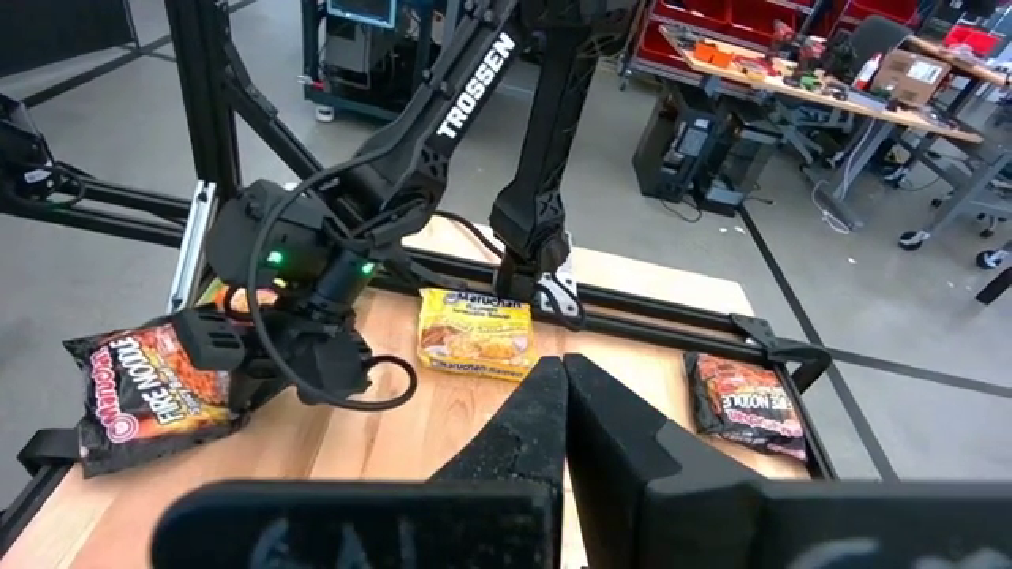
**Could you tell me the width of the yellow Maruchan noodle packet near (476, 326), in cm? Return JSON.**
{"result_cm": 13.1}

